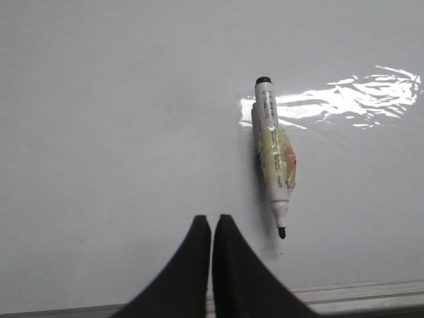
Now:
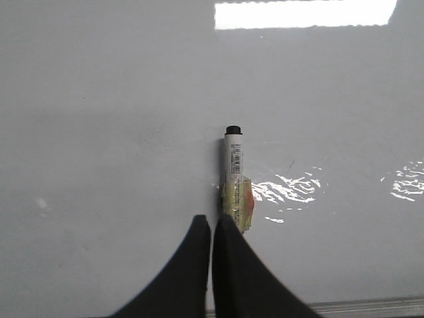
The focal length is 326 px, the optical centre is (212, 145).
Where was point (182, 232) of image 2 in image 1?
[217, 199]
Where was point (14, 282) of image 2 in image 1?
[28, 264]
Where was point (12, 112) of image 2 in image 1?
[48, 92]
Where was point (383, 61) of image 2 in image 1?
[406, 23]
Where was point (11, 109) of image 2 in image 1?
[48, 90]
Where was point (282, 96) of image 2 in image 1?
[309, 60]
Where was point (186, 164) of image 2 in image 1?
[217, 129]
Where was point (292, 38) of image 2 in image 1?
[310, 13]
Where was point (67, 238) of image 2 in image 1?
[91, 211]
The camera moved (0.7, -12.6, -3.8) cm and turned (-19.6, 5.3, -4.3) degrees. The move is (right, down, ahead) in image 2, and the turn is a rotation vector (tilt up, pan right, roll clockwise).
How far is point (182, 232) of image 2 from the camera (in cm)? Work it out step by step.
Same point in image 1: (217, 199)
Lens distortion: small
Corrected for the turn = (217, 199) rotated by (19.6, -5.3, 4.3) degrees = (187, 85)
Parallax in y = 85 - 232 = -147 px
Pixels from centre = 85 - 145 = -60 px
Depth = (focal length * move down - pixels from centre * move ahead) / parallax = (326 * (-12.6) - (-60) * (-3.8)) / (-147) = (-4107.6 - 228) / (-147) = -4335.6 / (-147) = 29.5 cm
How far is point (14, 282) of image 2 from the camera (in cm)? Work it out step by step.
Same point in image 1: (28, 264)
Lens distortion: small
Corrected for the turn = (28, 264) rotated by (19.6, -5.3, 4.3) degrees = (-7, 136)
Parallax in y = 136 - 282 = -146 px
Pixels from centre = 136 - 145 = -9 px
Depth = (focal length * move down - pixels from centre * move ahead) / parallax = (326 * (-12.6) - (-9) * (-3.8)) / (-146) = (-4107.6 - 34.2) / (-146) = -4141.8 / (-146) = 28.4 cm
